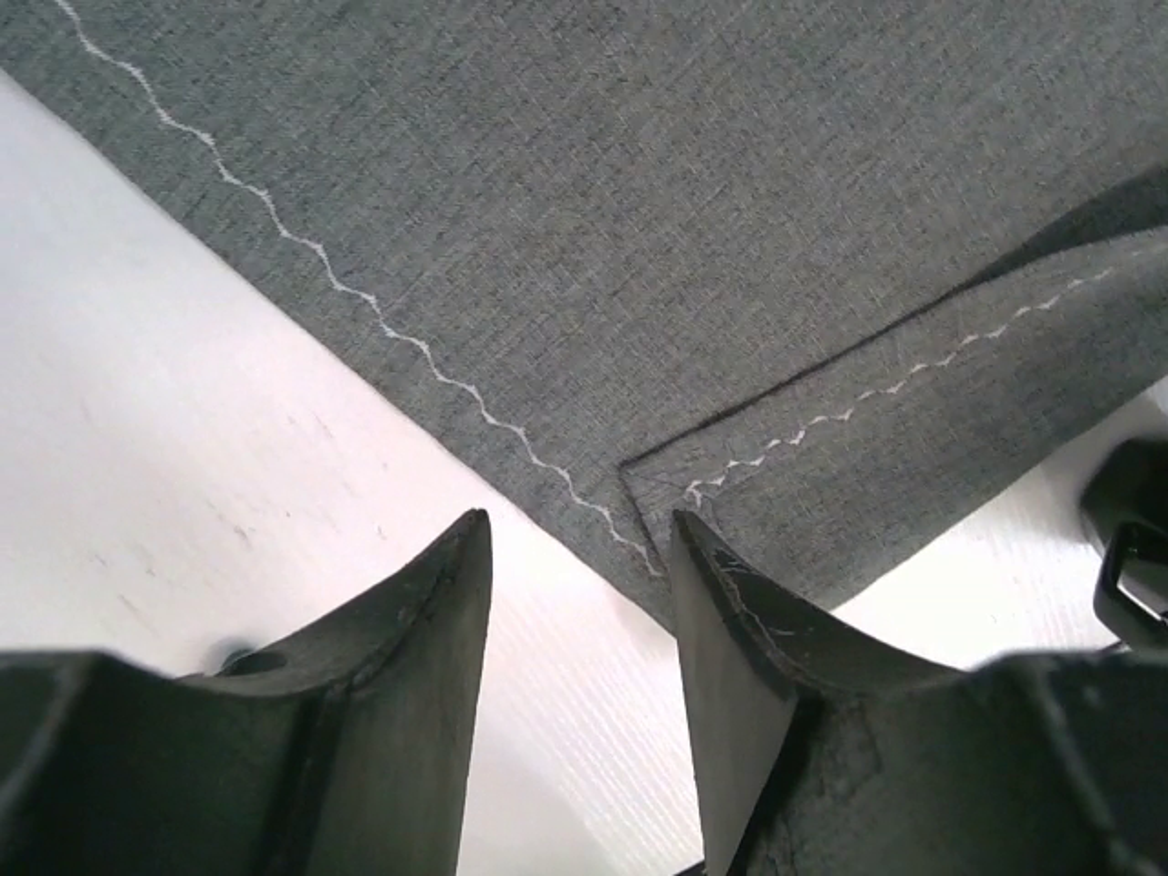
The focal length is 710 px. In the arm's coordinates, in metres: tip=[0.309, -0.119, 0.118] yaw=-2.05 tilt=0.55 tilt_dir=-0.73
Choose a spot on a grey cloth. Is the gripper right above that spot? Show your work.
Grey cloth: at (630, 245)
Spot straight below the gripper: (535, 393)
Gap right in the picture ≈ 0.032 m
Gap up in the picture ≈ 0.049 m
Picture right, in the arm's axes = (cos(yaw), sin(yaw)) = (cos(-2.05), sin(-2.05)) = (-0.461, -0.887)
Picture up, in the arm's axes = (-sin(yaw), cos(yaw)) = (0.887, -0.461)
Move = gap right × picture right + gap up × picture up = 0.032 × (-0.461, -0.887) + 0.049 × (0.887, -0.461) = (0.029, -0.051) m
Target = tip + move = (0.309, -0.119) + (0.029, -0.051) = (0.338, -0.170) m
Length of the move = √(0.029² + (-0.051)²) = 0.059 m
Lined up (within 0.02 m)? 0.059 ≥ 0.02, so no
